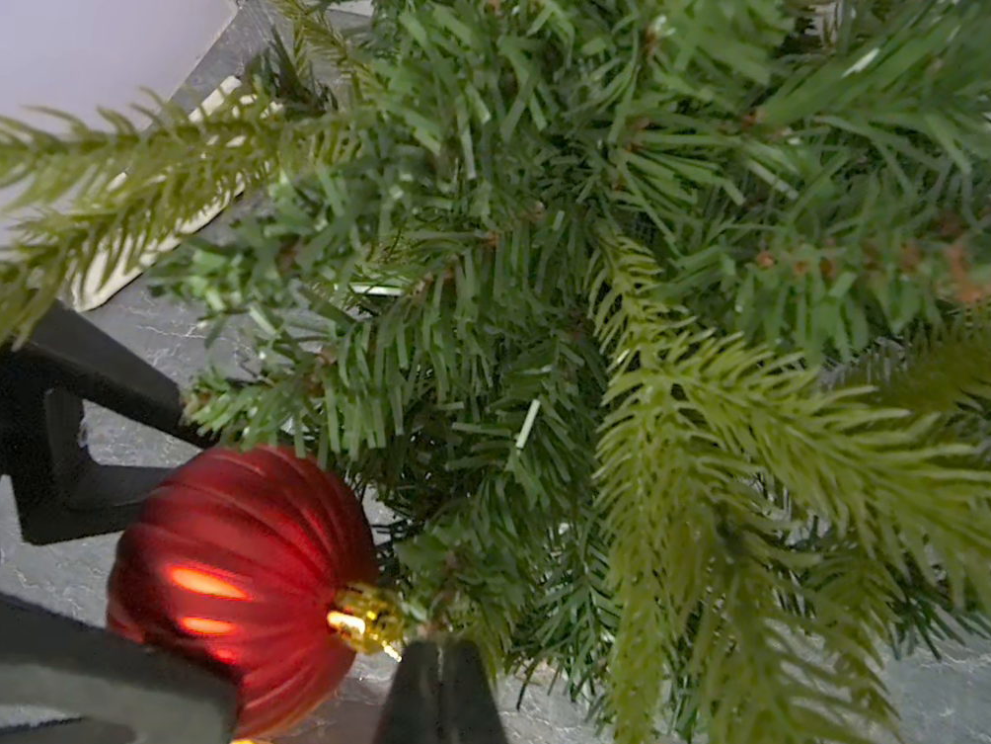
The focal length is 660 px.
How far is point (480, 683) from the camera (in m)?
0.083
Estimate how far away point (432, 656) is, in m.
0.088
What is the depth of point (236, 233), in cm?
8.9
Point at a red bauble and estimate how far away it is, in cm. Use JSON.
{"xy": [244, 552], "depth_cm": 12.6}
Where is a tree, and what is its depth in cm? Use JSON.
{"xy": [692, 227], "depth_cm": 14.6}
